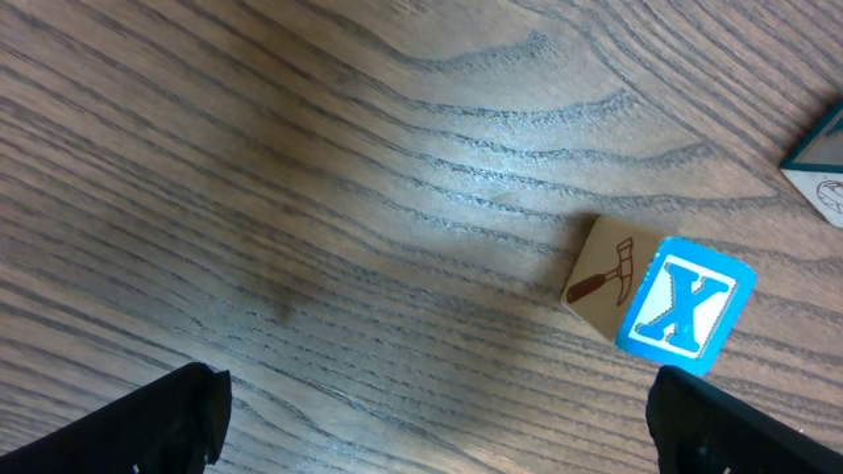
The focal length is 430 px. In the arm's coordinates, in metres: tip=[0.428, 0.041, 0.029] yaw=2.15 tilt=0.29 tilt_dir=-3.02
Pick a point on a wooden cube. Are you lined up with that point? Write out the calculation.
Wooden cube: pixel (660, 291)
Spot straight below the gripper: (403, 325)
Error right in the picture ≈ 0.060 m
Error up in the picture ≈ 0.019 m
Picture right, in the arm's axes = (cos(yaw), sin(yaw)) = (cos(2.15), sin(2.15)) = (-0.547, 0.837)
Picture up, in the arm's axes = (-sin(yaw), cos(yaw)) = (-0.837, -0.547)
Move = error right × picture right + error up × picture up = 0.060 × (-0.547, 0.837) + 0.019 × (-0.837, -0.547) = (-0.049, 0.040) m
Goal = tip + move = (0.428, 0.041) + (-0.049, 0.040) = (0.379, 0.081) m
Distance to move = √((-0.049)² + 0.040²) = 0.063 m
Lined up (within 0.02 m)? 0.063 ≥ 0.02, so no
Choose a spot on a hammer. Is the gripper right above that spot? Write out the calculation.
Hammer: pixel (586, 287)
Spot straight below the gripper: (403, 325)
Error right in the picture ≈ 0.052 m
Error up in the picture ≈ 0.014 m
Picture right, in the arm's axes = (cos(yaw), sin(yaw)) = (cos(2.15), sin(2.15)) = (-0.547, 0.837)
Picture up, in the arm's axes = (-sin(yaw), cos(yaw)) = (-0.837, -0.547)
Move = error right × picture right + error up × picture up = 0.052 × (-0.547, 0.837) + 0.014 × (-0.837, -0.547) = (-0.040, 0.036) m
Goal = tip + move = (0.428, 0.041) + (-0.040, 0.036) = (0.388, 0.077) m
Distance to move = √((-0.040)² + 0.036²) = 0.054 m
Lined up (within 0.02 m)? 0.054 ≥ 0.02, so no
